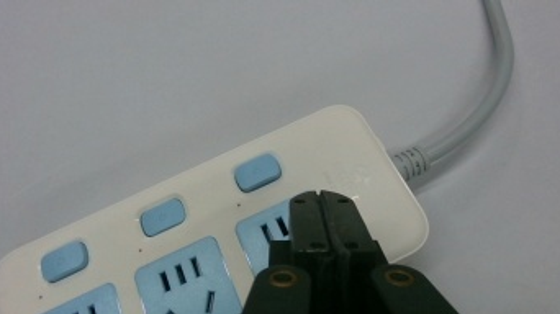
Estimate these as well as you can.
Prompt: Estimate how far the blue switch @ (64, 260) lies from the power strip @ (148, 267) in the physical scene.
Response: 0.034 metres.

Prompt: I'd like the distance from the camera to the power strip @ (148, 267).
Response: 0.135 metres.

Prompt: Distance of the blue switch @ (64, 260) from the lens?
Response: 0.138 metres.

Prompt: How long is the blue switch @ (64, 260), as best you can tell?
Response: 0.019 metres.

